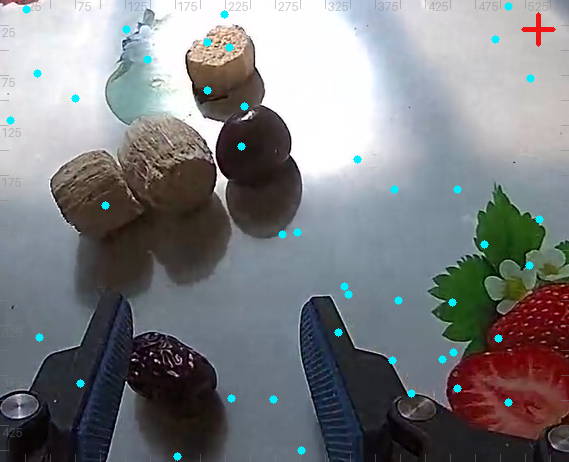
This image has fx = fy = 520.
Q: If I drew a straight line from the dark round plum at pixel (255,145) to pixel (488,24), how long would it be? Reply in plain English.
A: Estimated: 124 mm.
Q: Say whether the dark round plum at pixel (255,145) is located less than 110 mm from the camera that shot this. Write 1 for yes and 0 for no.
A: 0
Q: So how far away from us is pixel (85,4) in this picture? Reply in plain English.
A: Roughly 260 mm from the viewpoint.
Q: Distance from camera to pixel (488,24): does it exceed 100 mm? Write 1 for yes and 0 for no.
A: 1
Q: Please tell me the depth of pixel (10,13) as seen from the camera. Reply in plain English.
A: Looks like 275 mm.
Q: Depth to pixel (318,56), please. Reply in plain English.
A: That's 204 mm.
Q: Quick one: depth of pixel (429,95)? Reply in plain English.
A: The camera is 184 mm from pixel (429,95).
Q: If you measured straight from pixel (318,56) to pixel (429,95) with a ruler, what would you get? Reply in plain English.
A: Estimated: 50 mm.
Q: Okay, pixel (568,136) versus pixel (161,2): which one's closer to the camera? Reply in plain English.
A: It looks like pixel (568,136) is nearer.
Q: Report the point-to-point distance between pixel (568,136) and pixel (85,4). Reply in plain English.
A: 258 mm or so.
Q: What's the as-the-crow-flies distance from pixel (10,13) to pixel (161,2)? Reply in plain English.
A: It comes to 117 mm.
